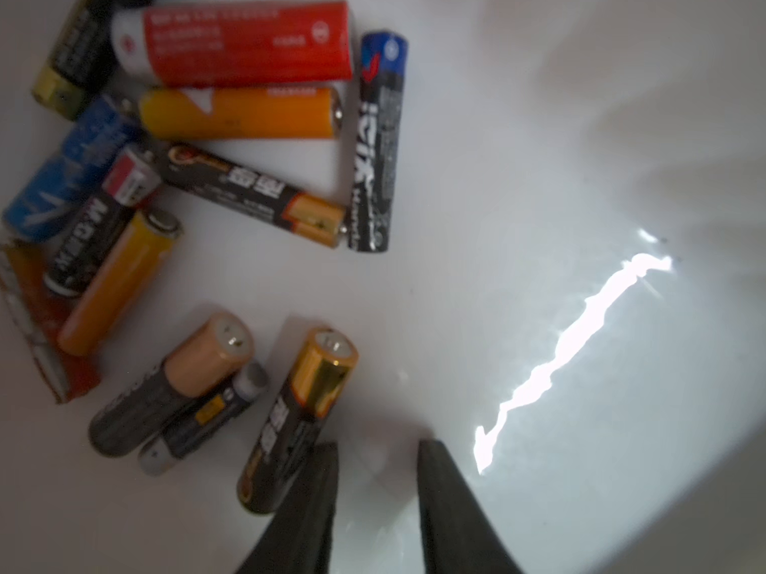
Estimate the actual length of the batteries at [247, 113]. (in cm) It measures roughly 4.8 cm.
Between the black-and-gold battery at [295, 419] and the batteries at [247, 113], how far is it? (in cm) It's about 6.8 cm.
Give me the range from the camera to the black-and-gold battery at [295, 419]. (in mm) The depth is 83 mm.
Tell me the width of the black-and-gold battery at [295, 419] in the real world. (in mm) About 14 mm across.
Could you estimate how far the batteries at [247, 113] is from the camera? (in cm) About 7.6 cm from the camera.
